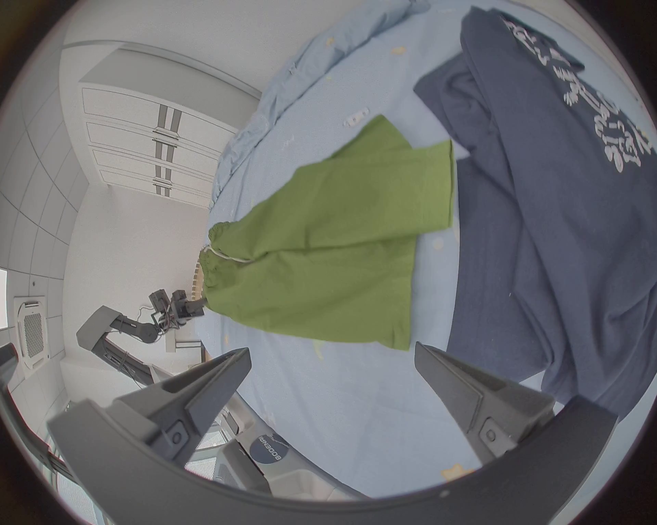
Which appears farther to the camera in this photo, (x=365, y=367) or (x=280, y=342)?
(x=280, y=342)

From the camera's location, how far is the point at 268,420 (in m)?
0.279

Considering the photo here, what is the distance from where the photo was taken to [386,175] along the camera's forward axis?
16.0 centimetres

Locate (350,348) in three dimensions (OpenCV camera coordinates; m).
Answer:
(0.026, 0.095, 0.186)

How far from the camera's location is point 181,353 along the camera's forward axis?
2.454 m

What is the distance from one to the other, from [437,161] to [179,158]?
2.030 m

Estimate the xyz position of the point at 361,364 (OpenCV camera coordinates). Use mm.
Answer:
(37, 108, 172)

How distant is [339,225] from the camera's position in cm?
19.1

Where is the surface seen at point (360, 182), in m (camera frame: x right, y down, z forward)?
(0.036, -0.086, 0.178)

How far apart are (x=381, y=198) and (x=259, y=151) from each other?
2.033ft

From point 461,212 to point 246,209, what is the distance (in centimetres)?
54.8

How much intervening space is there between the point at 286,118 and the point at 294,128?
13.3 cm

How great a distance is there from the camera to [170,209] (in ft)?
7.604

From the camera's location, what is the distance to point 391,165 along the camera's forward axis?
0.516 feet

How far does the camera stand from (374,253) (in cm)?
17.4

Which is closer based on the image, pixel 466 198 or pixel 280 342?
pixel 466 198

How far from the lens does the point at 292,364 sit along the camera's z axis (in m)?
0.251

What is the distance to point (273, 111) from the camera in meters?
0.504

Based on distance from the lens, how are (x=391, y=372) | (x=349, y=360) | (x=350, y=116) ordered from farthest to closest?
(x=350, y=116) > (x=349, y=360) > (x=391, y=372)

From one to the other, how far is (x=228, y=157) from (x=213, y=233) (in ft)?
2.372

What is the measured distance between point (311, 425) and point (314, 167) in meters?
0.373

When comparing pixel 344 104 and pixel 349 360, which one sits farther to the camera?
pixel 344 104

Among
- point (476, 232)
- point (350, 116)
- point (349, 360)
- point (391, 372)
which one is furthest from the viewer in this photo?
point (350, 116)
